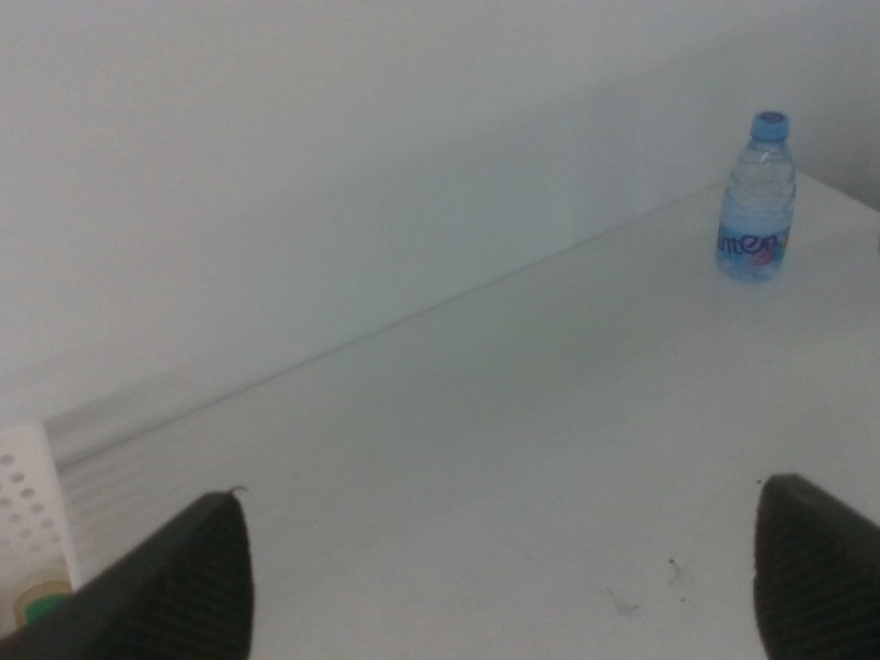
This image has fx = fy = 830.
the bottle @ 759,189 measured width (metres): 0.06
